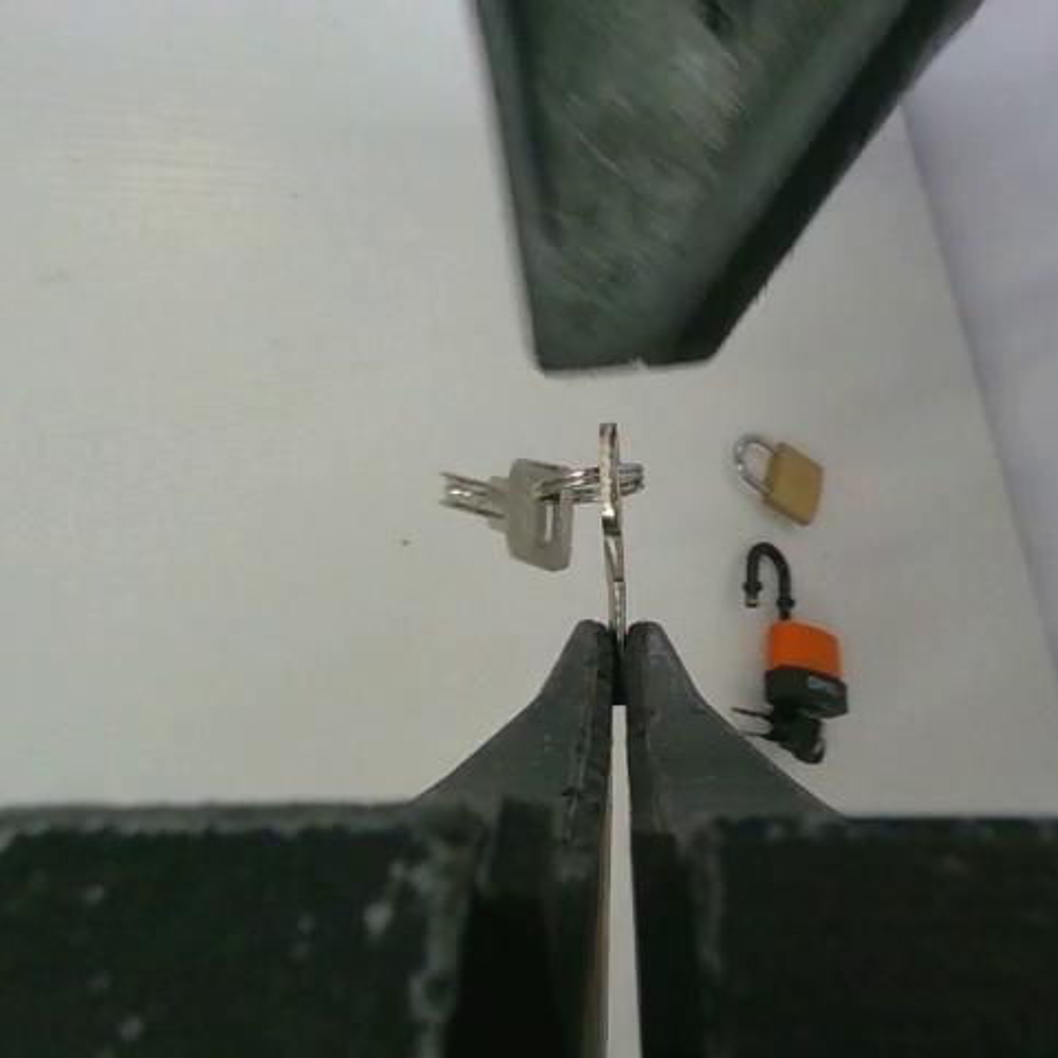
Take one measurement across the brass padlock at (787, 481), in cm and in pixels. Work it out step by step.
Real span ≈ 5.7 cm
Edges: (735, 446), (819, 502)
Apparent span = √((819 − 735)² + (502 − 446)²) = 101 px
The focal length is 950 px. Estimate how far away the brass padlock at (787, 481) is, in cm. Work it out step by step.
Depth = focal length × real span ÷ apparent span = 950 × 5.7 ÷ 101 = 53.6 cm
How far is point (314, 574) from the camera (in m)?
0.368
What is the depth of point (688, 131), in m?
0.090
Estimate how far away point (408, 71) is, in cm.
43.4
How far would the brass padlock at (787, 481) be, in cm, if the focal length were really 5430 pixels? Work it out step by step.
Depth = focal length × real span ÷ apparent span = 5430 × 5.7 ÷ 101 = 306.4 cm
